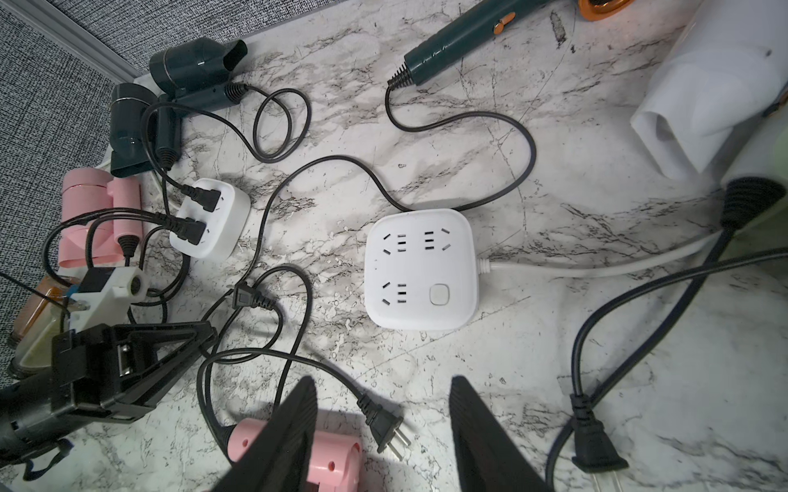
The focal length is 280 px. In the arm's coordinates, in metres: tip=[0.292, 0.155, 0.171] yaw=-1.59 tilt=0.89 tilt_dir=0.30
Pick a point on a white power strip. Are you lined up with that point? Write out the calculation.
White power strip: pixel (420, 260)
Where the gripper would land, going straight down: (451, 370)
Offset right in the picture ≈ -0.016 m
Offset up in the picture ≈ 0.084 m
Picture right, in the arm's axes = (cos(yaw), sin(yaw)) = (cos(-1.59), sin(-1.59)) = (-0.019, -1.000)
Picture up, in the arm's axes = (-sin(yaw), cos(yaw)) = (1.000, -0.019)
Move = offset right × picture right + offset up × picture up = -0.016 × (-0.019, -1.000) + 0.084 × (1.000, -0.019) = (0.084, 0.014) m
Goal = tip + move = (0.292, 0.155) + (0.084, 0.014) = (0.376, 0.169) m
Distance to move = √(0.084² + 0.014²) = 0.085 m
Lined up (within 0.02 m)? 0.085 ≥ 0.02, so no
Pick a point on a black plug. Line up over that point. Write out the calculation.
Black plug: pixel (206, 197)
Where the gripper would land, going straight down: (451, 370)
Offset right in the picture ≈ -0.290 m
Offset up in the picture ≈ 0.184 m
Picture right, in the arm's axes = (cos(yaw), sin(yaw)) = (cos(-1.59), sin(-1.59)) = (-0.019, -1.000)
Picture up, in the arm's axes = (-sin(yaw), cos(yaw)) = (1.000, -0.019)
Move = offset right × picture right + offset up × picture up = -0.290 × (-0.019, -1.000) + 0.184 × (1.000, -0.019) = (0.190, 0.287) m
Goal = tip + move = (0.292, 0.155) + (0.190, 0.287) = (0.482, 0.442) m
Distance to move = √(0.190² + 0.287²) = 0.344 m
Lined up before the move (within 0.02 m)? 0.344 ≥ 0.02, so no
